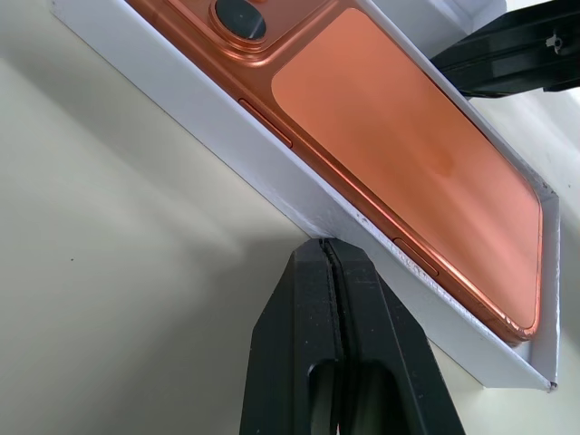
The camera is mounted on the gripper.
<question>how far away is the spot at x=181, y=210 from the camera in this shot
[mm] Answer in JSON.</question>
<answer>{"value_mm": 91}</answer>
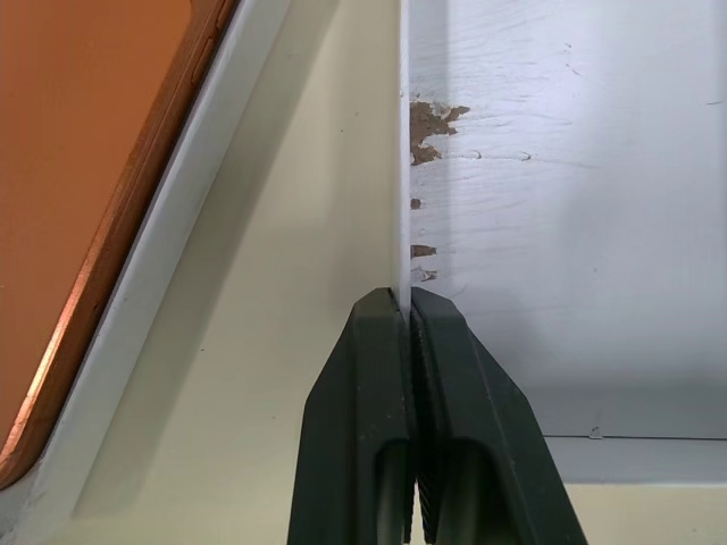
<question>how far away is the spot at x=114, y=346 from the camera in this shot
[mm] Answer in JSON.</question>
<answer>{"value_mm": 95}</answer>
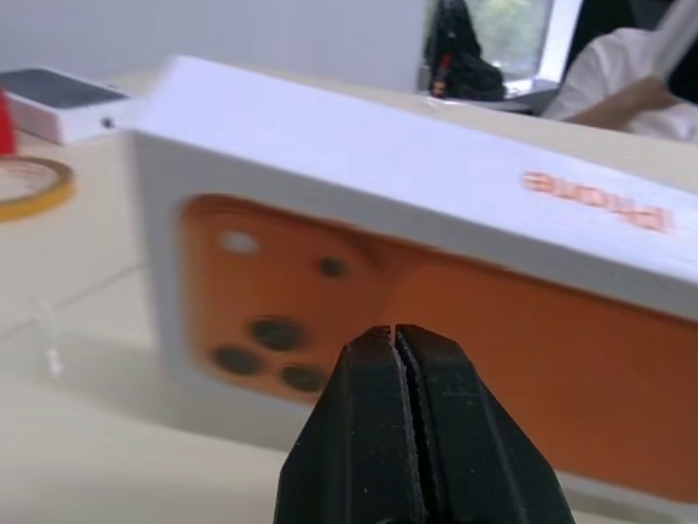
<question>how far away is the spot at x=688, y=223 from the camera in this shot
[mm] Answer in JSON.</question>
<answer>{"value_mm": 120}</answer>
